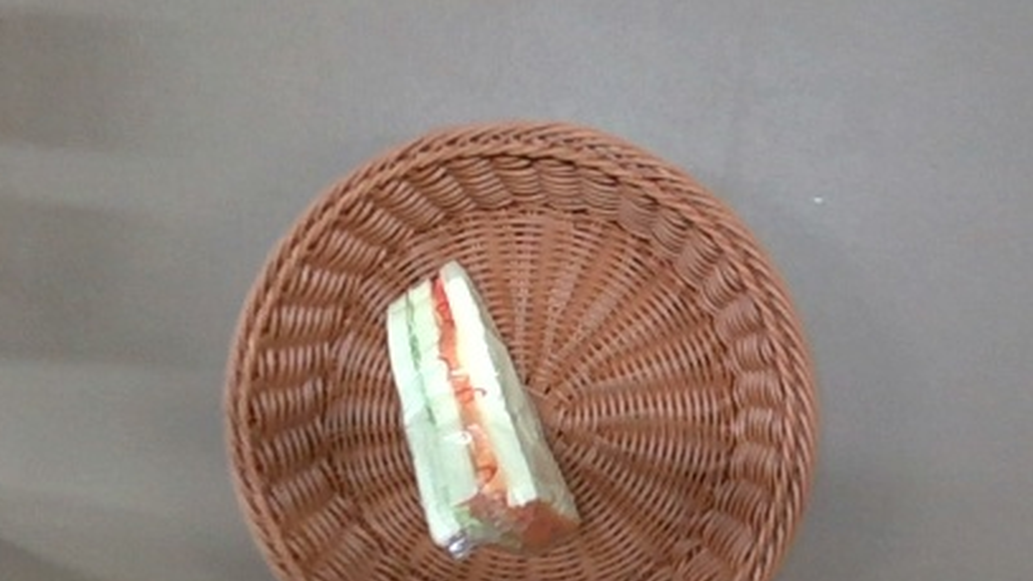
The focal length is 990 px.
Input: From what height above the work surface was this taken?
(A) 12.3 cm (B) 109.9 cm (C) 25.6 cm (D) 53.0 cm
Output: D
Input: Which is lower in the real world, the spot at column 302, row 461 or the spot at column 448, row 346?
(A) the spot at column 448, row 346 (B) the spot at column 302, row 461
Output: B
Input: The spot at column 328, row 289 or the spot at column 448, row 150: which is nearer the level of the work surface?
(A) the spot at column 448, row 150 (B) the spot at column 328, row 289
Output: B
